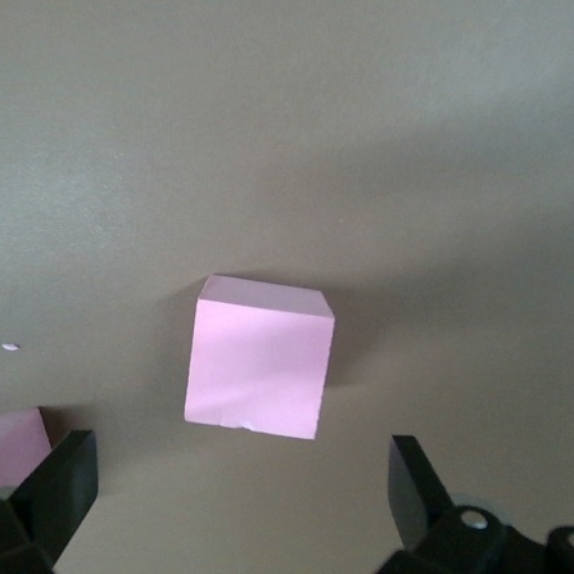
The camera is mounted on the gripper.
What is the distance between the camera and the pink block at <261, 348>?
22.4 cm from the camera.
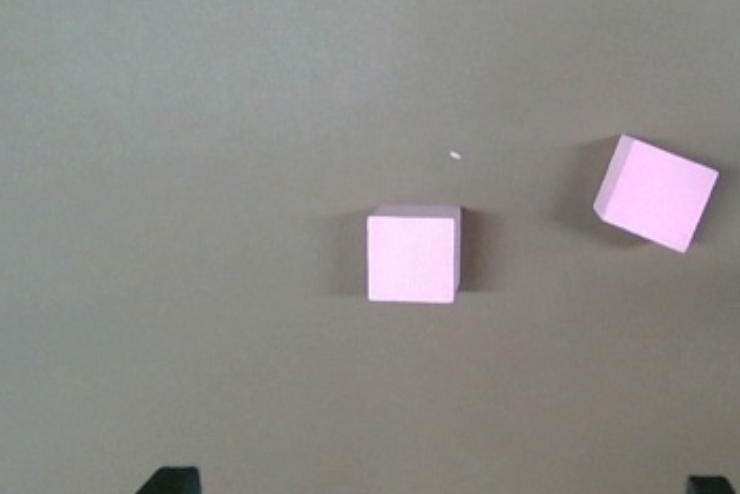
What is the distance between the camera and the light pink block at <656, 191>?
55.6 cm from the camera.
